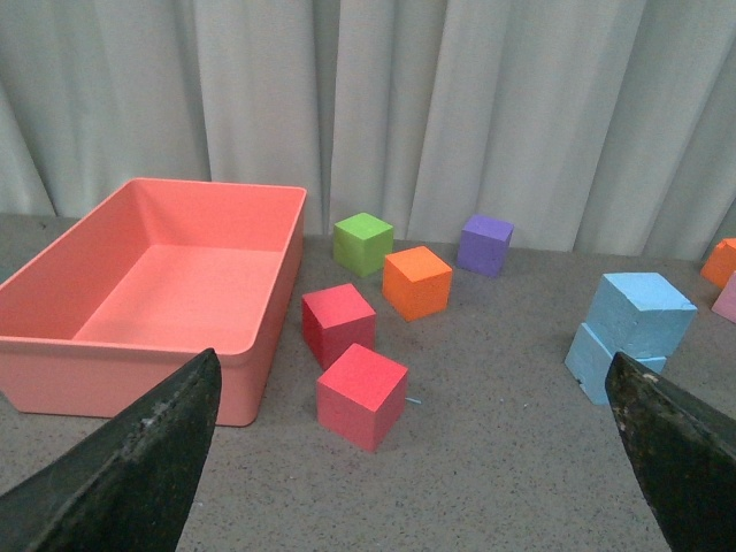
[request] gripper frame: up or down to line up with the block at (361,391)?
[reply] Down
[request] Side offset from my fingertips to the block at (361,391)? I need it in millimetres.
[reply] 15 millimetres to the left
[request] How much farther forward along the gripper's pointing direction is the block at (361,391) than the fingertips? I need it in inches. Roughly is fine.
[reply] Roughly 8 inches
